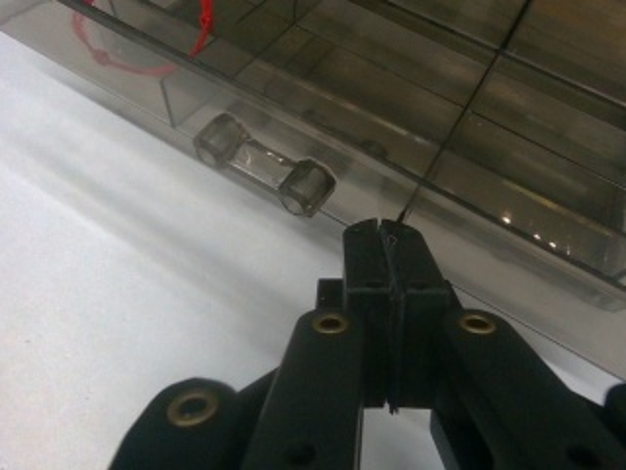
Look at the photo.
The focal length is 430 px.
Can you tell how far point 85,110 is from the camera in centimetres? Just the number. -> 17.8
please estimate depth for point 135,392
[centimetres] Just the number. -> 12.8
Could you estimate how far point 312,322 is from the camera in centimetres? Just the number. -> 7.2
Let me know the depth of point 163,194. [centimetres] Just the number. -> 16.1
